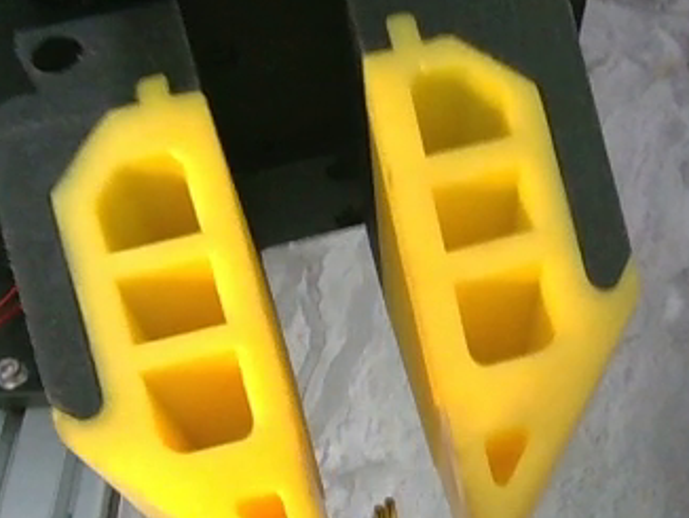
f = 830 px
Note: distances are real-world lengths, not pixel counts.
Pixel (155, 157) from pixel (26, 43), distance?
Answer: 1.0 in
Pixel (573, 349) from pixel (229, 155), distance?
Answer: 2.7 in
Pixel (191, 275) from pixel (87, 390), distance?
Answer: 0.7 in
